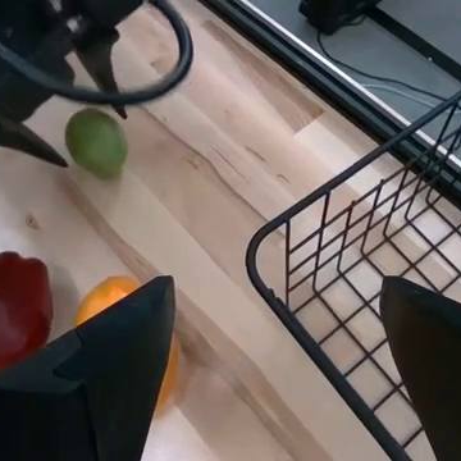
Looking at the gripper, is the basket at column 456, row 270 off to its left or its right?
Right
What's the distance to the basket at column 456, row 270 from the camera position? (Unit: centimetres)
32.5 centimetres
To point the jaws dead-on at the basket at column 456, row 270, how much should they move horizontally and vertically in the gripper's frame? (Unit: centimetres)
15.2 centimetres to the right; 9.0 centimetres down
